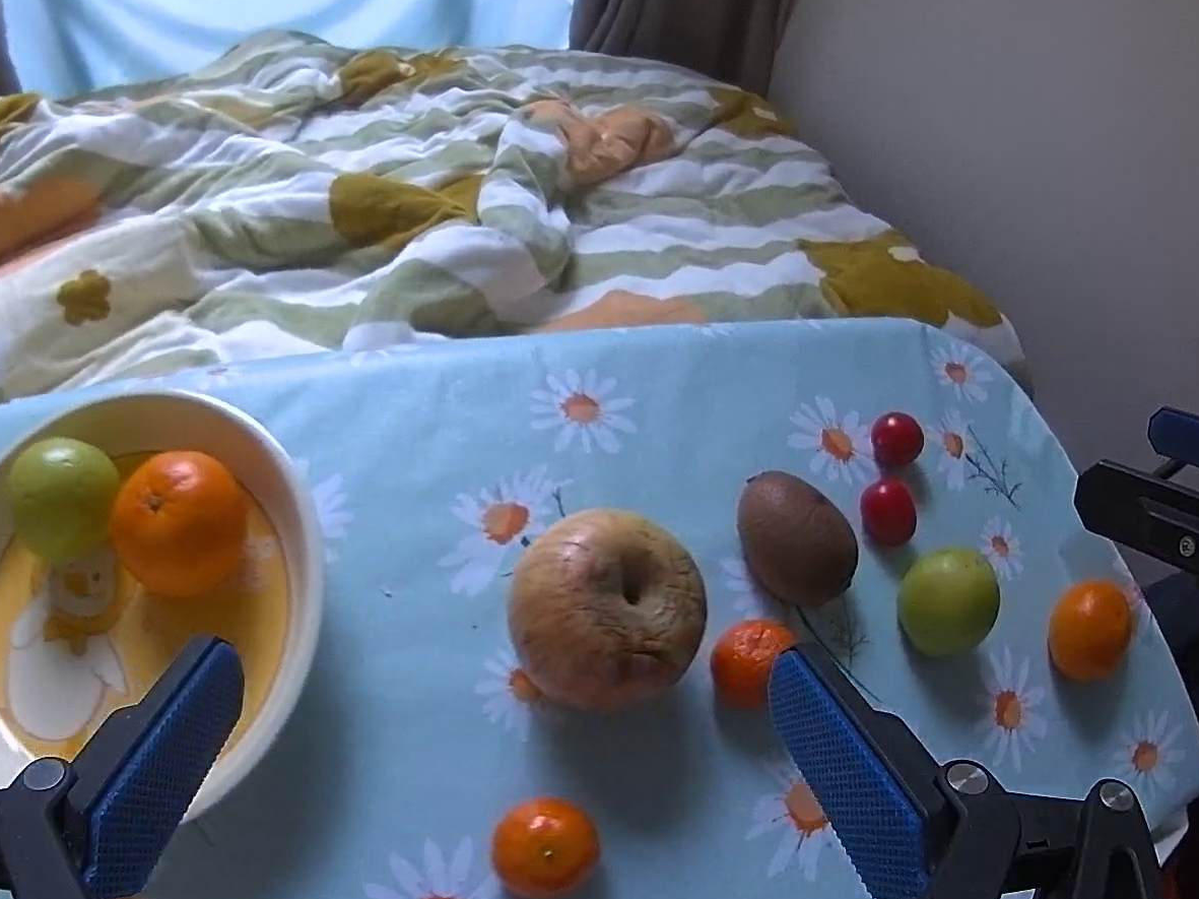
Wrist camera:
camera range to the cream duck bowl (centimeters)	23
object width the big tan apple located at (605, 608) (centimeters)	7
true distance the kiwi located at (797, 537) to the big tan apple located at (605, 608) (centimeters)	11
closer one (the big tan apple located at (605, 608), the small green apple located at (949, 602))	big tan apple
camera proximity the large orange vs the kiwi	large orange
